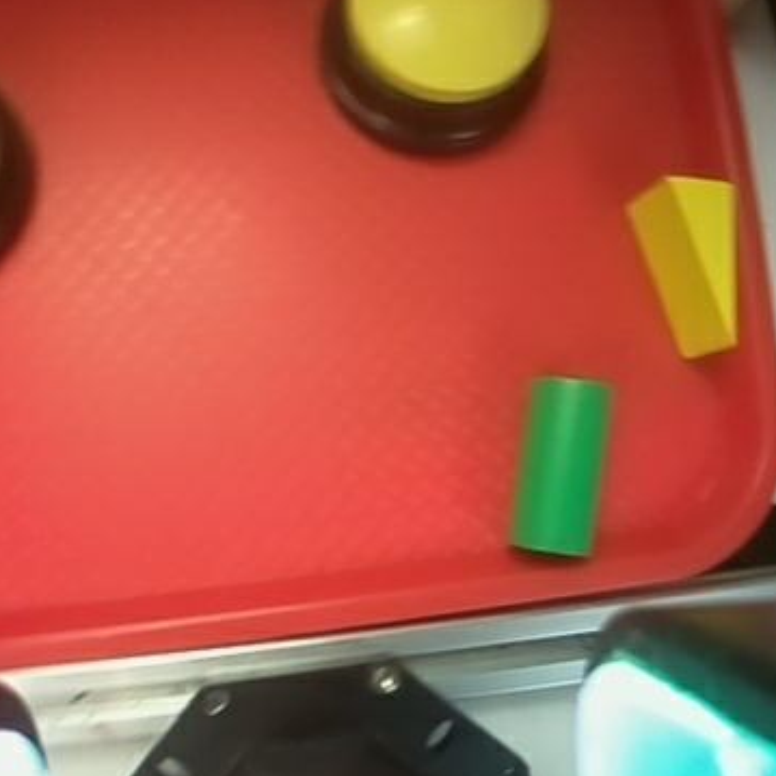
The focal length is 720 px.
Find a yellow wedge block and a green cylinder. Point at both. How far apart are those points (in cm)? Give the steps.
Yellow wedge block: at (688, 262), depth ~ 26.7 cm
Green cylinder: at (558, 465), depth ~ 25.8 cm
Difference in the image plane ~ 9.5 cm
Depth difference = 26.7 - 25.8 = 0.9 cm
Distance = sqrt(difference in the image plane**2 + depth difference**2) = sqrt(9.5**2 + 0.9**2) = 9.5 cm
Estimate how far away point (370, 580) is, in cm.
27.1
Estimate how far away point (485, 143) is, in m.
0.28
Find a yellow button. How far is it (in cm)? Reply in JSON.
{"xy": [444, 31], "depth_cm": 25.1}
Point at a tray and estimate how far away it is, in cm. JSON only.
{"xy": [210, 483], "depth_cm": 27.6}
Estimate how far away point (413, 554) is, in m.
0.28
